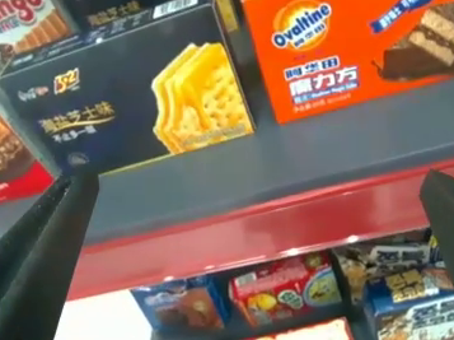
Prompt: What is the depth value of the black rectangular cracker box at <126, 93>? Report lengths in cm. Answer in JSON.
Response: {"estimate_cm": 29.7}

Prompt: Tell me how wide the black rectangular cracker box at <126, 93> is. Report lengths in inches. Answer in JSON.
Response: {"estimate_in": 4.1}

